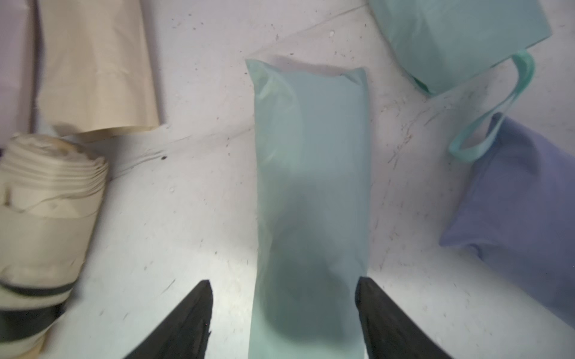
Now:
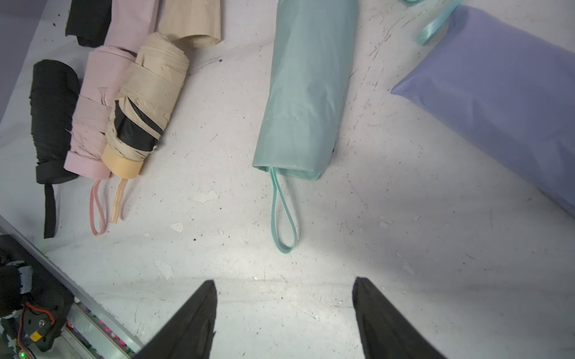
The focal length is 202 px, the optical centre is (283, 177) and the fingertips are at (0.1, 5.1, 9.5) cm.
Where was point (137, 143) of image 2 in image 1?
[25, 329]
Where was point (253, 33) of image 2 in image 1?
[212, 117]
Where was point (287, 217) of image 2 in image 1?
out of view
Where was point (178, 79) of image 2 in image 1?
[90, 203]
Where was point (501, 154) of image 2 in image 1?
out of view
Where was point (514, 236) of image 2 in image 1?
out of view
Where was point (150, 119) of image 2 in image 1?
[43, 289]
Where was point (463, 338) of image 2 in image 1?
out of view
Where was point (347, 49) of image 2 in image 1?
[368, 169]
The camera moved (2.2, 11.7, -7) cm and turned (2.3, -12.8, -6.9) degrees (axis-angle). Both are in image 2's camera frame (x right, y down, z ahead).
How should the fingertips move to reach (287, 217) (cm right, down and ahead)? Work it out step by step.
Same point in image 1: out of view, so can't triangulate
Depth by eye ≈ 19.7 cm
Right of the camera ≈ 0.3 cm
Down from the camera ≈ 3.6 cm
Offset = (right, down, depth) - fingertips = (0.3, 3.6, 19.7) - (0.1, 5.1, 9.5) = (0.2, -1.5, 10.2) cm
Between the fingers? no
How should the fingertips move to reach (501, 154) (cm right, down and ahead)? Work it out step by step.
Same point in image 1: out of view, so can't triangulate
Depth by eye ≈ 13.7 cm
Right of the camera = (x - centre x) · depth / focal length = (501 - 283) · 13.7 / 202 = 14.8 cm
Down from the camera = (y - centre y) · depth / focal length = (154 - 177) · 13.7 / 202 = -1.6 cm
Offset = (right, down, depth) - fingertips = (14.8, -1.6, 13.7) - (0.1, 5.1, 9.5) = (14.7, -6.7, 4.2) cm
Between the fingers? no
